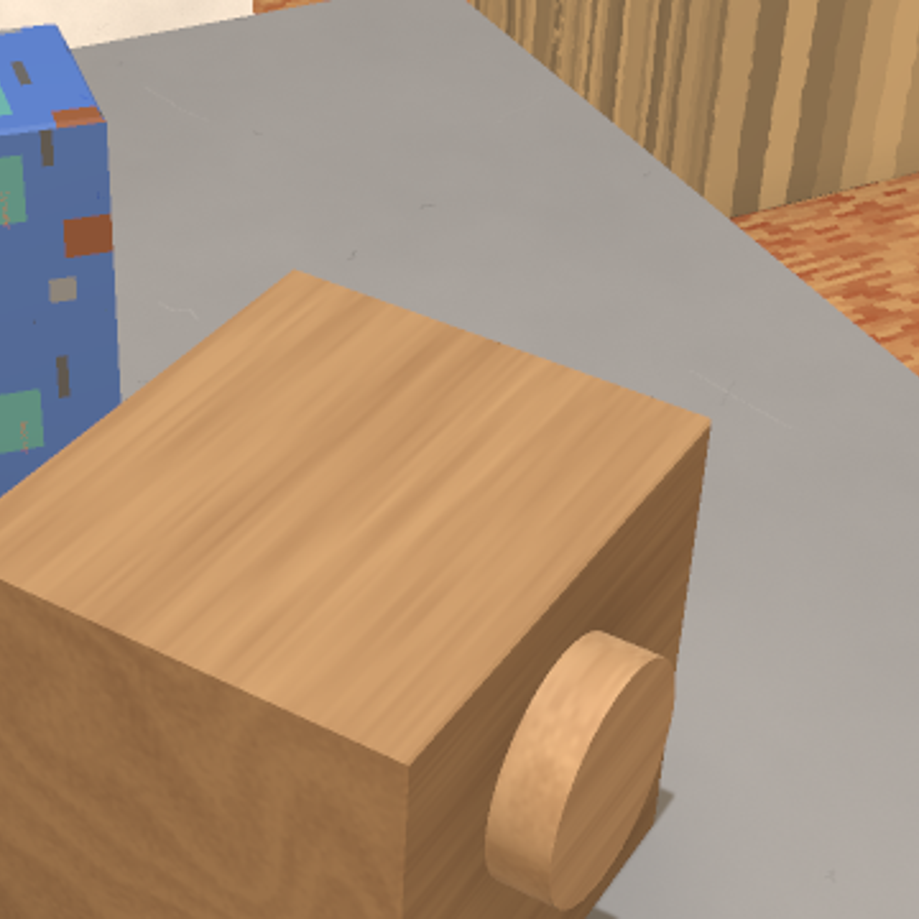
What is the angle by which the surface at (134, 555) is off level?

approx. 0 degrees

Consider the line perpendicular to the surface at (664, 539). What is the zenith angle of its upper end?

approx. 90 degrees

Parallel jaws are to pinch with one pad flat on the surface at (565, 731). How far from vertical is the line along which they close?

approx. 32 degrees

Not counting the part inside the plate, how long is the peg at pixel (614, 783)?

approx. 1.1 centimeters

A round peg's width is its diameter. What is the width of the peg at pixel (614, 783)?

approx. 4.1 centimeters

